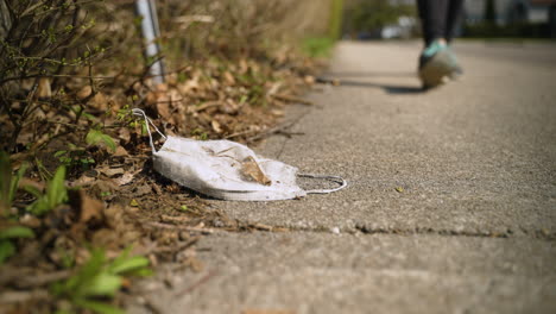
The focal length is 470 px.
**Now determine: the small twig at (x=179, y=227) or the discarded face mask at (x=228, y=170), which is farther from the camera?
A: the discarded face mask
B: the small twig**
A

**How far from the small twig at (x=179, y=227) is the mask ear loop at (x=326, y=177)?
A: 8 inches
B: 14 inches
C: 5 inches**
A

